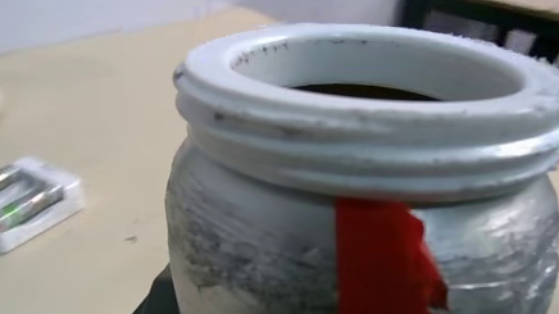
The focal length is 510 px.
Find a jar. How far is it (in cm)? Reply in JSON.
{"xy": [266, 260], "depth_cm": 5.4}
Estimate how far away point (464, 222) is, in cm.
5.5
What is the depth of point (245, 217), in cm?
5.5
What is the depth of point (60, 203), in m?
0.34
